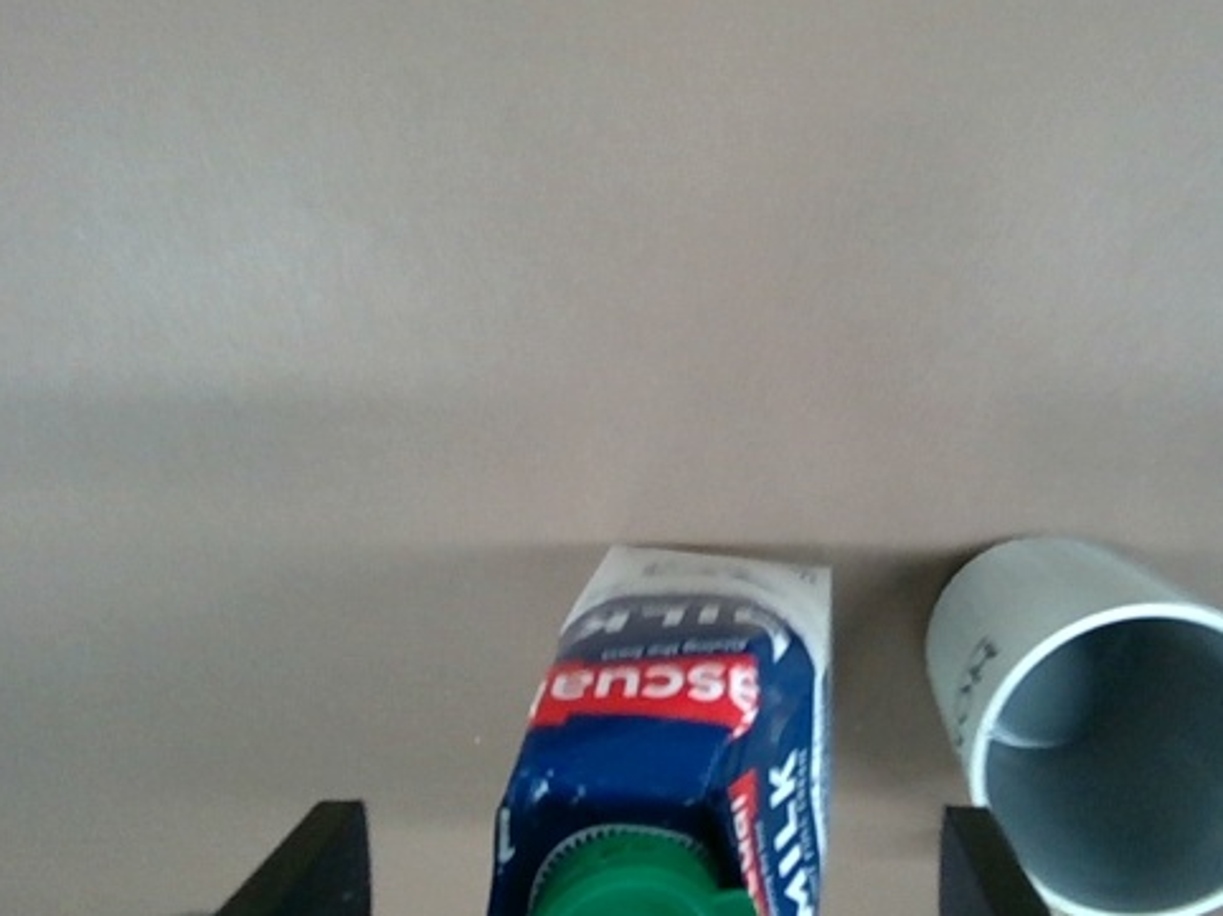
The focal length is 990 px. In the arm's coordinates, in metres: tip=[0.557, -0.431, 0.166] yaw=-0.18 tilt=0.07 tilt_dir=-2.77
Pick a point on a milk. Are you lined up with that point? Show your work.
Milk: at (671, 866)
Where the gripper would land: (654, 864)
Gap right in the picture ~ 0.004 m
Gap up in the picture ~ 0.007 m
Picture right, in the arm's axes = (cos(yaw), sin(yaw)) = (cos(-0.18), sin(-0.18)) = (0.984, -0.179)
Picture up, in the arm's axes = (-sin(yaw), cos(yaw)) = (0.179, 0.984)
Move = gap right * picture right + gap up * picture up = 0.004 * (0.984, -0.179) + 0.007 * (0.179, 0.984) = (0.005, 0.006) m
Goal = tip + move = (0.557, -0.431) + (0.005, 0.006) = (0.562, -0.425) m
Distance to move = sqrt(0.005**2 + 0.006**2) = 0.008 m
Lined up (within 0.02 m)? 0.008 < 0.02, so yes
